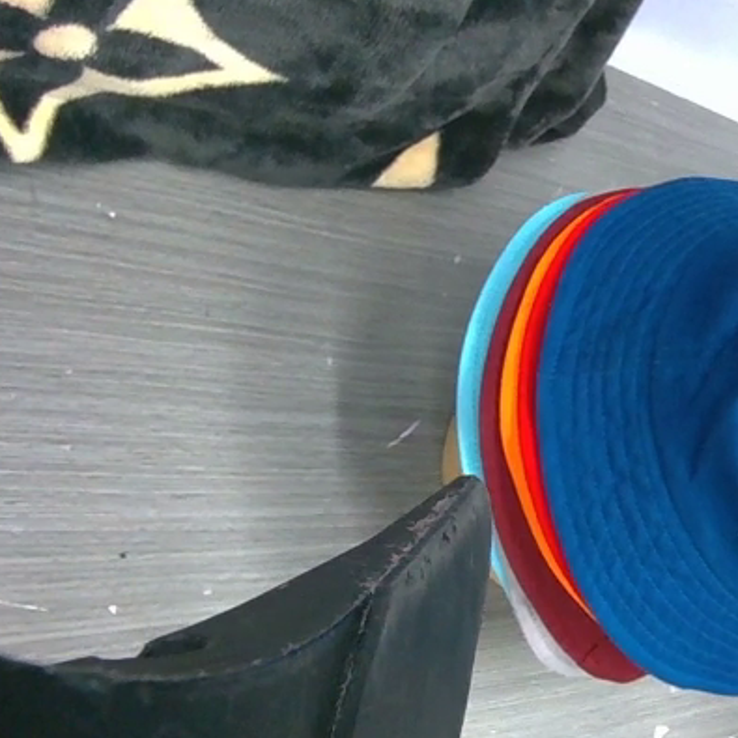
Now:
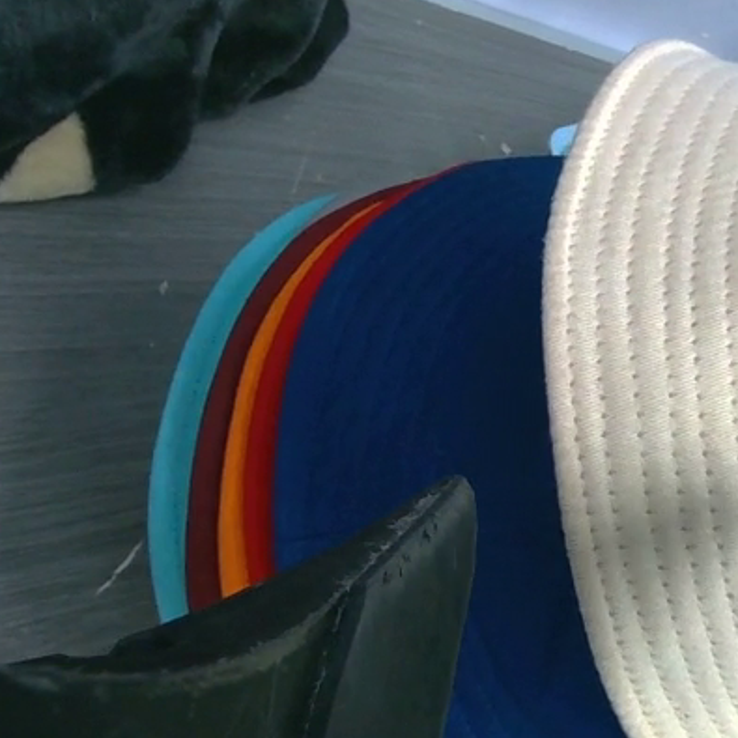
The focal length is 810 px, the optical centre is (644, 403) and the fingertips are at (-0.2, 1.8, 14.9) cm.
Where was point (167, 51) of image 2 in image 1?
[500, 97]
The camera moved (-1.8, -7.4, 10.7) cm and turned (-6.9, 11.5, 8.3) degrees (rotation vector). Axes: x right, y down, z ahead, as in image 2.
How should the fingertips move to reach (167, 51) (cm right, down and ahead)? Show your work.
In image 1: (500, 97)
Lens distortion: too large to triangulate
Depth ≈ 28.7 cm
Right of the camera ≈ -17.1 cm
Down from the camera ≈ -12.6 cm
Offset = (right, down, depth) - fingertips = (-17.1, -12.6, 28.7) - (-0.2, 1.8, 14.9) = (-16.9, -14.4, 13.8) cm
Would the fingertips close on that exact spot? no
